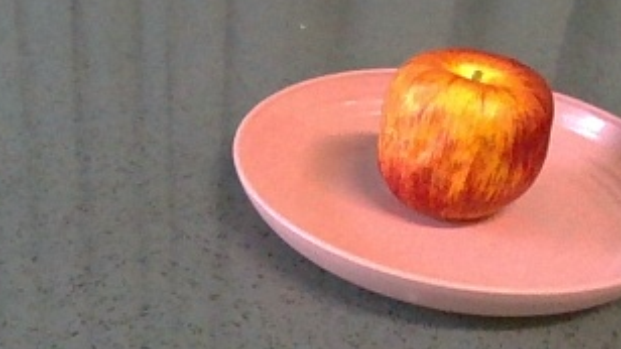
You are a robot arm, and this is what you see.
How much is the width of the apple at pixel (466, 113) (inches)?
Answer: About 2.7 in, judging by the image.
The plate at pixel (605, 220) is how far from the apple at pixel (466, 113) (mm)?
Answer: The distance is about 93 mm.
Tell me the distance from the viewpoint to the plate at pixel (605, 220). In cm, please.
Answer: It's roughly 34.6 cm from the lens.
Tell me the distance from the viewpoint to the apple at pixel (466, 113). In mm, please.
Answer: About 307 mm from the camera.
